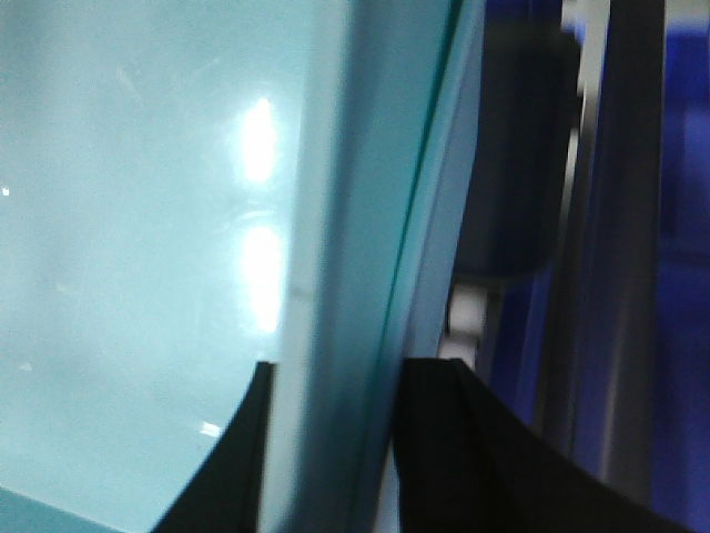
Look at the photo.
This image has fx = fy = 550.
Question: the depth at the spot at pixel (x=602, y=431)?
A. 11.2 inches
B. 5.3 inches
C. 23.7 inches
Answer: A

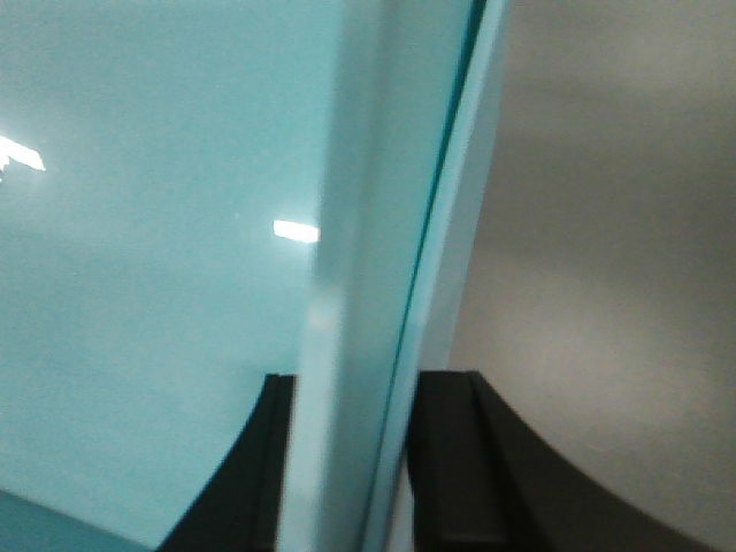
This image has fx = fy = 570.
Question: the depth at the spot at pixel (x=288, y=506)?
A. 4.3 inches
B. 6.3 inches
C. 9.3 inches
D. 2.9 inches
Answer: D

